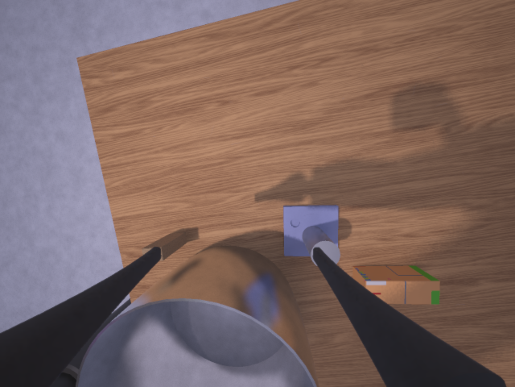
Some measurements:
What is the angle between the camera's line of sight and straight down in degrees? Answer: 7
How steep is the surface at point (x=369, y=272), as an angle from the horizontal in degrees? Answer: 90
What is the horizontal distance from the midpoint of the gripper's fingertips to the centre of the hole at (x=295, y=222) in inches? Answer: 2.2
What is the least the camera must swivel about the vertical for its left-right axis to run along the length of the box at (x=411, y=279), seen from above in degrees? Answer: 3
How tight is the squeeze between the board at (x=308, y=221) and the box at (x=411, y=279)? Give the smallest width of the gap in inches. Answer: 1.1
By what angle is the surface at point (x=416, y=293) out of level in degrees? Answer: 0
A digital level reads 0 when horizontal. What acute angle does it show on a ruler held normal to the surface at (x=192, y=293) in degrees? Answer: 0
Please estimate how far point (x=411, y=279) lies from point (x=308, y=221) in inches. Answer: 5.3
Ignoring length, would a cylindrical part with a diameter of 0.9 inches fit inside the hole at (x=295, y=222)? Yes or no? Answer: No.
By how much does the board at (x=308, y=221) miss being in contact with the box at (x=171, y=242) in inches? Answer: 5.7
